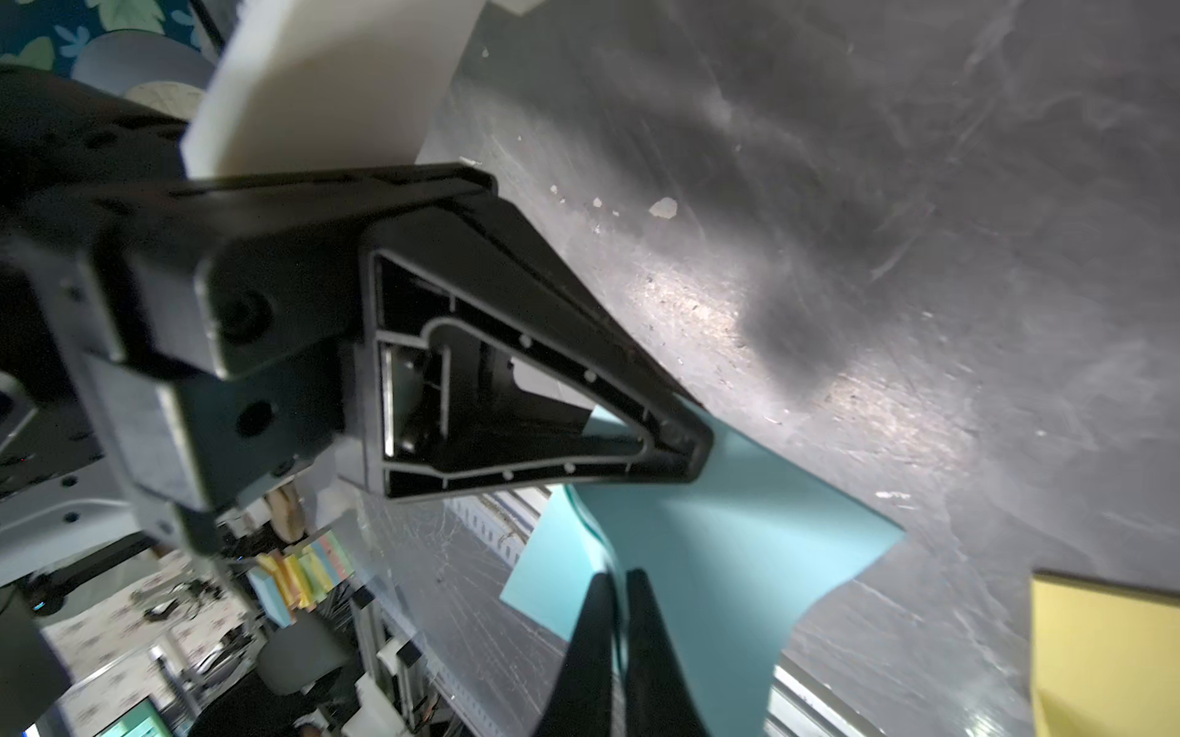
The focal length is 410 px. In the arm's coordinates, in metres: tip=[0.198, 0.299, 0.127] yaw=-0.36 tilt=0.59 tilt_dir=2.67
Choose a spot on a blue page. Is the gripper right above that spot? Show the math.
Blue page: pixel (764, 528)
Going straight down, the gripper lands at: (758, 387)
Error right in the picture: about 0.025 m
Error up in the picture: about 0.006 m (as if seen from straight overhead; perspective puts the point's pixel below the landing spot)
Picture right, in the arm's axes = (cos(yaw), sin(yaw)) = (cos(-0.36), sin(-0.36)) = (0.936, -0.352)
Picture up, in the arm's axes = (-sin(yaw), cos(yaw)) = (0.352, 0.936)
Move = error right * picture right + error up * picture up = 0.025 * (0.936, -0.352) + 0.006 * (0.352, 0.936) = (0.026, -0.003) m
Goal = tip + move = (0.198, 0.299) + (0.026, -0.003) = (0.224, 0.296) m
Length of the move = sqrt(0.026^2 + (-0.003)^2) = 0.026 m
Lined up (within 0.02 m)? 0.026 >= 0.02, so no
